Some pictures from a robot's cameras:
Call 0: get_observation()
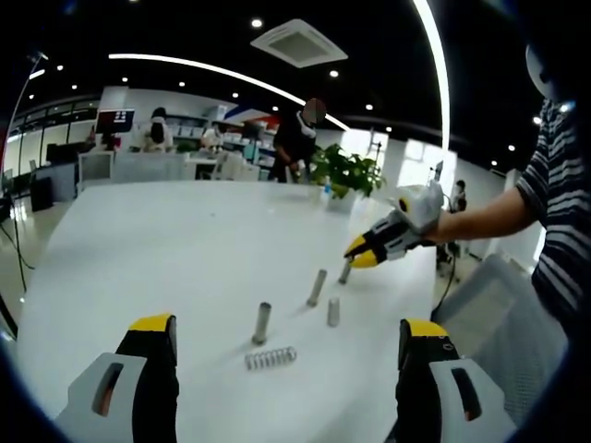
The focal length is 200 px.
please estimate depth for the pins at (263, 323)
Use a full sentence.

Looking through the camera, the pins at (263, 323) are about 0.2 meters away.

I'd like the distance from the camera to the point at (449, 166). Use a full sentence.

Looking through the camera, the point at (449, 166) is about 3.3 meters away.

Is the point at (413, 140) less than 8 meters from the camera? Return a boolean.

True

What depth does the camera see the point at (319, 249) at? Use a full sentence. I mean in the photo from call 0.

The camera is separated from the point at (319, 249) by 0.5 meters.

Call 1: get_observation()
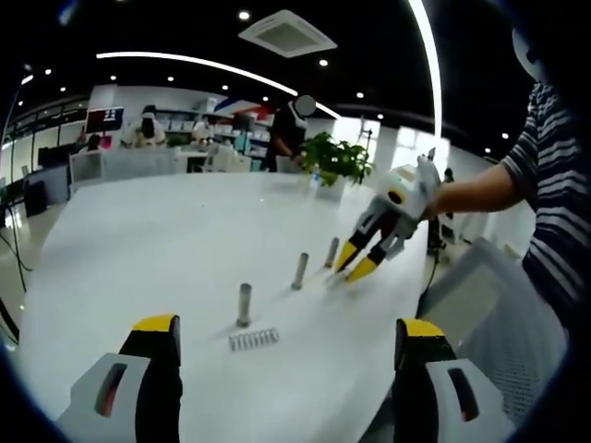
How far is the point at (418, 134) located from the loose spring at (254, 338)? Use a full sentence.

The point at (418, 134) and the loose spring at (254, 338) are 5.3 meters apart.

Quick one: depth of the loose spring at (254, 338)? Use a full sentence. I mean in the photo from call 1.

The camera sees the loose spring at (254, 338) at a depth of 0.2 meters.

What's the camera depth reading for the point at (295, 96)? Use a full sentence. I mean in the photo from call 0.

From where the picture was taken, the point at (295, 96) is about 4.1 meters away.

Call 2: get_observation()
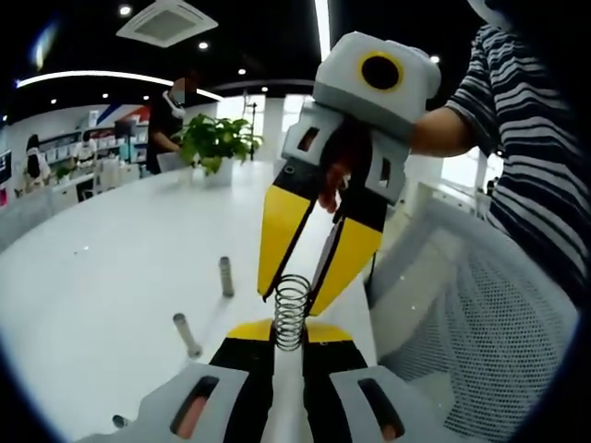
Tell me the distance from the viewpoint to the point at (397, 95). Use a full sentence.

The photo places the point at (397, 95) at a depth of 0.1 meters.

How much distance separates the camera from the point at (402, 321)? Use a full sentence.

The estimated depth of the point at (402, 321) from the camera is 0.2 meters.

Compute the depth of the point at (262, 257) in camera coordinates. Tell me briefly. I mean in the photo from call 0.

The depth of the point at (262, 257) is 0.4 meters.

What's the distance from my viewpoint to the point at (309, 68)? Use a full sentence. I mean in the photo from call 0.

Measured from the camera, the point at (309, 68) is 2.9 meters away.

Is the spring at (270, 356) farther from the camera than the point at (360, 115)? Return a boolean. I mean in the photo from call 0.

False

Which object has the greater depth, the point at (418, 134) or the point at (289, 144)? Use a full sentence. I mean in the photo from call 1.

In terms of distance to the camera, between the point at (418, 134) and the point at (289, 144) the larger belongs to the point at (418, 134).

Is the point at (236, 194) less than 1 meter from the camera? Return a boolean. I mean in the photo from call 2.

True

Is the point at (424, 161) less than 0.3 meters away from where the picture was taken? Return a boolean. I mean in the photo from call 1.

True

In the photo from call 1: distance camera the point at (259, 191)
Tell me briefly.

The depth of the point at (259, 191) is 0.8 meters.

